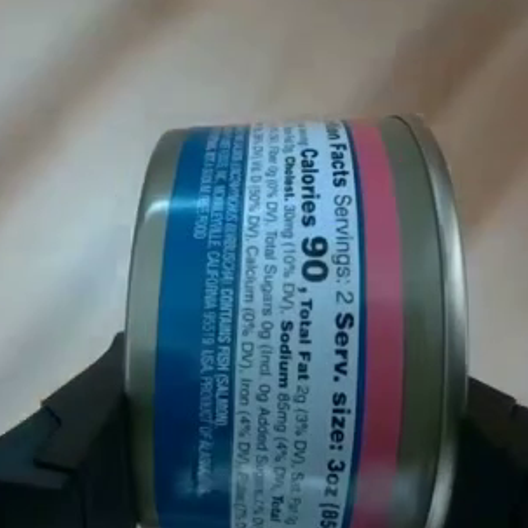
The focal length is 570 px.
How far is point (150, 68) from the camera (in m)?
0.268
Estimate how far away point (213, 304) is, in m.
0.075
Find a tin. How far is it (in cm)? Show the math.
Position in the image: (298, 297)
Endpoints: (126, 344), (464, 344)
Apparent size = 464 - 126 = 338 px
True size ≈ 4.4 cm
Distance from the camera = focal length · true size / apparent size = 570 · 4.4 / 338 = 7.4 cm
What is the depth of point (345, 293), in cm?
7.3
